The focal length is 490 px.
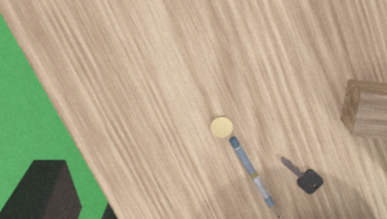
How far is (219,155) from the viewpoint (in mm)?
436

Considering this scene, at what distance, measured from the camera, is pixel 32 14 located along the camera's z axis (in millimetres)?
403

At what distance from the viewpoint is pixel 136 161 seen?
441 millimetres

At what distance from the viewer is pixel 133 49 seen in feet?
1.340

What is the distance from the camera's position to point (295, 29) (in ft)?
1.304

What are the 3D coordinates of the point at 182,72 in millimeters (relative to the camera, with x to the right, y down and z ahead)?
(-9, -31, 413)

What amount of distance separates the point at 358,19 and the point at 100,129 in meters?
0.237

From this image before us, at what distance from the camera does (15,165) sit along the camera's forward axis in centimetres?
130.4

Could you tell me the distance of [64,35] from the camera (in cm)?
40.7

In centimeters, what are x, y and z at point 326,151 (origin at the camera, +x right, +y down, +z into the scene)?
(12.0, 3.8, 43.2)

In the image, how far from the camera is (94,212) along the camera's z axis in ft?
4.403
